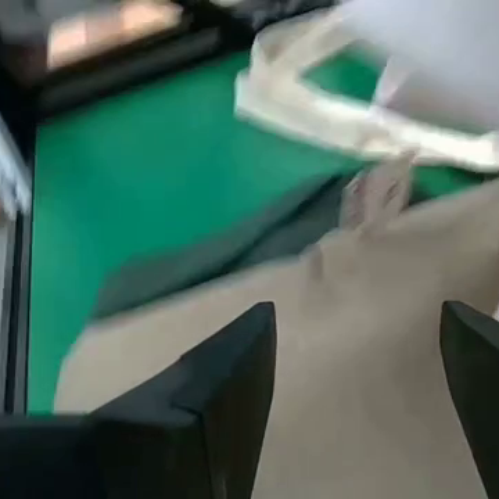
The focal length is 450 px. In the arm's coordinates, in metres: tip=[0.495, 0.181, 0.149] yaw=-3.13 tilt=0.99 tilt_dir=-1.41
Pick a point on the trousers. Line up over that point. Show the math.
Trousers: pixel (334, 305)
Spot straight below the gripper: (401, 450)
Error right in the picture ≈ -0.022 m
Error up in the picture ≈ 0.053 m
Picture right, in the arm's axes = (cos(yaw), sin(yaw)) = (cos(-3.13), sin(-3.13)) = (-1.000, -0.012)
Picture up, in the arm's axes = (-sin(yaw), cos(yaw)) = (0.012, -1.000)
Move = error right · picture right + error up · picture up = -0.022 · (-1.000, -0.012) + 0.053 · (0.012, -1.000) = (0.023, -0.053) m
New position = tip + move = (0.495, 0.181) + (0.023, -0.053) = (0.518, 0.128) m
Distance to move = √(0.023² + (-0.053)²) = 0.058 m
Lined up before moving (within 0.02 m)? 0.058 ≥ 0.02, so no
